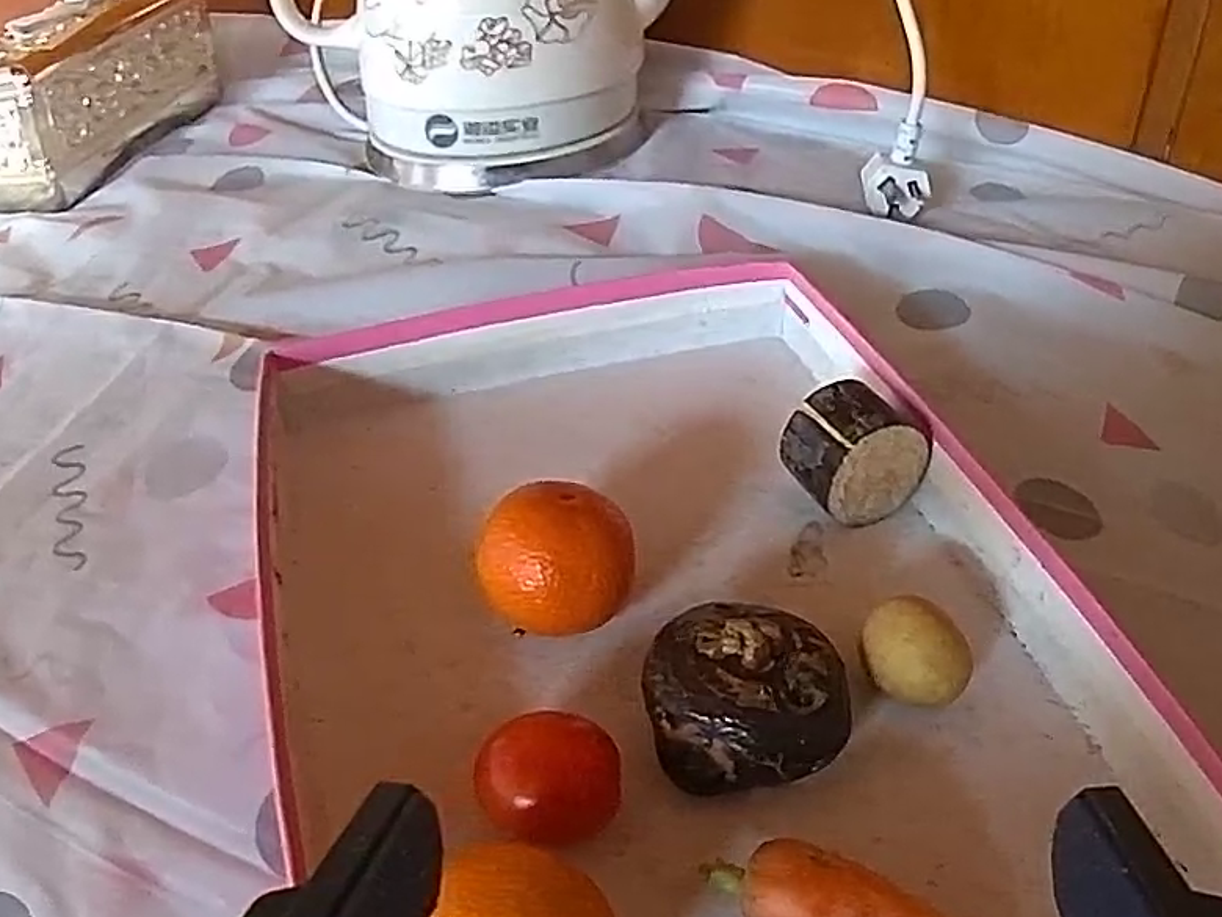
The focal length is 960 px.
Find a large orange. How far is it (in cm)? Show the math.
Position in the image: (556, 555)
Edges: (473, 558), (633, 558)
Apparent span = 633 - 473 = 160 px
Real span: about 3.8 cm
Depth = focal length * real span / apparent span = 960 * 3.8 / 160 = 22.8 cm
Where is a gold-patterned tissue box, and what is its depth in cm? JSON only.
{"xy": [43, 110], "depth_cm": 38.7}
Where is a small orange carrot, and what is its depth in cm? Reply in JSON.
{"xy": [809, 895], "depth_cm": 17.3}
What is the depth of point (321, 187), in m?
0.426
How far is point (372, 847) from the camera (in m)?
0.090
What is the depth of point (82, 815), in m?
0.183
